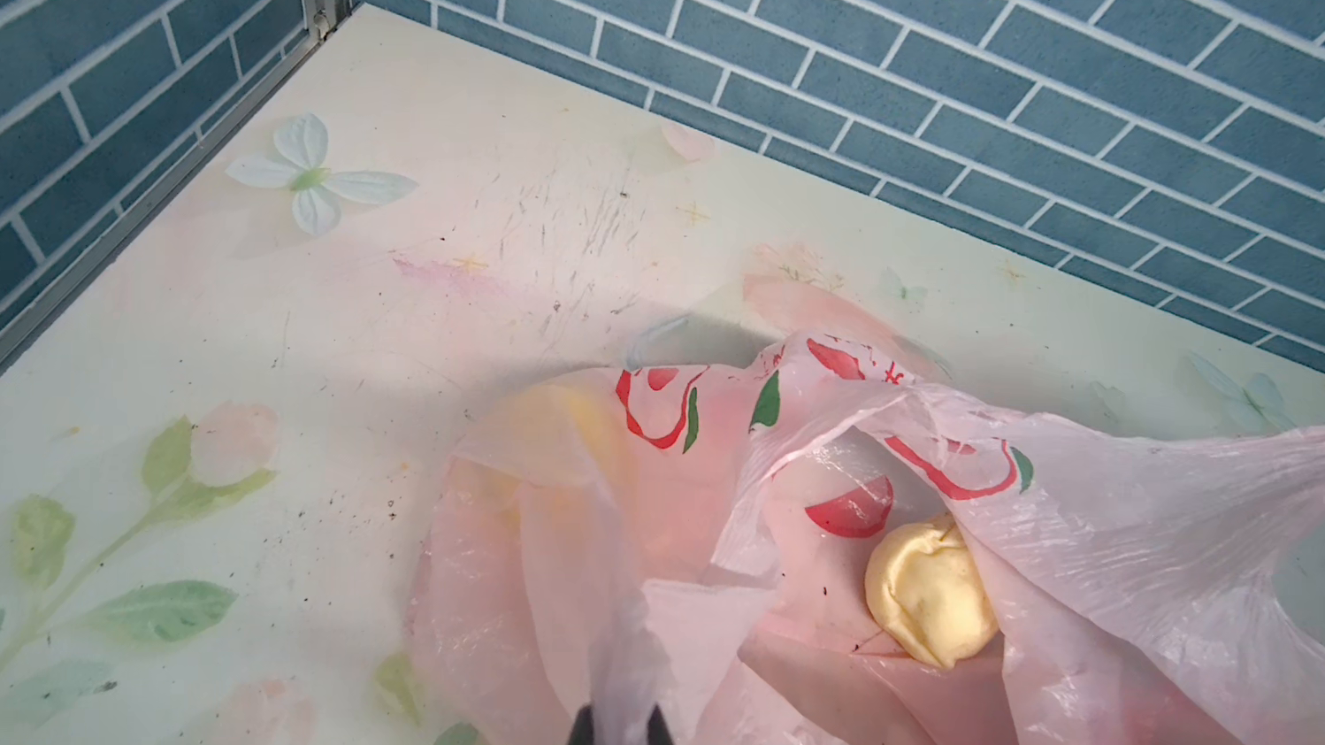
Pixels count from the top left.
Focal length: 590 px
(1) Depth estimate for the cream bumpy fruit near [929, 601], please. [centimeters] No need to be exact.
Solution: It's 30 cm away.
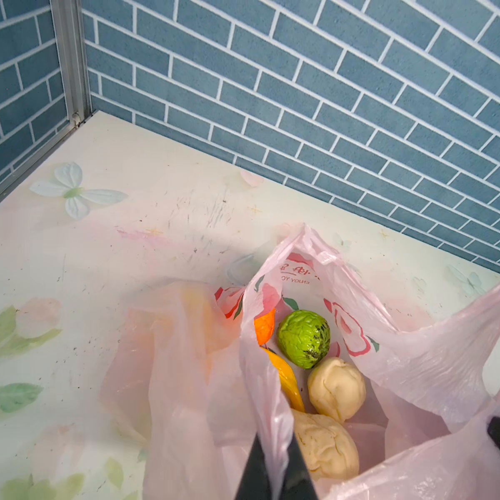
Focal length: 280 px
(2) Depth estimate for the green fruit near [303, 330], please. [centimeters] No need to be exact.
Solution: It's 34 cm away.
